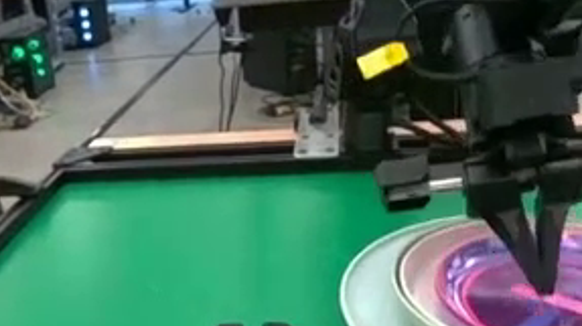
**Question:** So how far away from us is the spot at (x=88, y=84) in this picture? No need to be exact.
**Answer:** 5156 millimeters

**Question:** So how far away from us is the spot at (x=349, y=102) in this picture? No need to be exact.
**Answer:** 759 millimeters

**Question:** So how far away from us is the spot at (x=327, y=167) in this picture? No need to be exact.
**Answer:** 762 millimeters

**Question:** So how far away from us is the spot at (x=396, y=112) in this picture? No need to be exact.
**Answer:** 776 millimeters

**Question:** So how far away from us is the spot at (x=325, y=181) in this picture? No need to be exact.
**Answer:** 735 millimeters

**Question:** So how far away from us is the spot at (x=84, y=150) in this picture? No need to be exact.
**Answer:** 848 millimeters

